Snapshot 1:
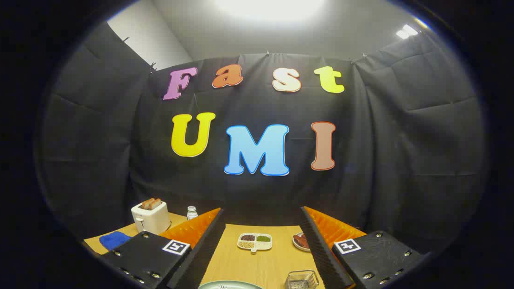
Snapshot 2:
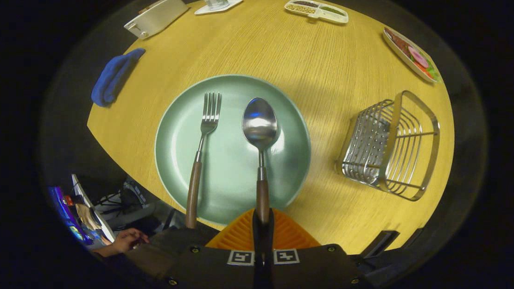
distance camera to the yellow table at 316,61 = 19.2cm
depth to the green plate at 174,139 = 20.3cm
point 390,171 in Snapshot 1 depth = 55.5cm
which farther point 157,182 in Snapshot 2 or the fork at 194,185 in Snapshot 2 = Point 157,182 in Snapshot 2
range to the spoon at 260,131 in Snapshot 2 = 17.2cm
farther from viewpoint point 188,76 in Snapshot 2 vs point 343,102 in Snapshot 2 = Point 188,76 in Snapshot 2
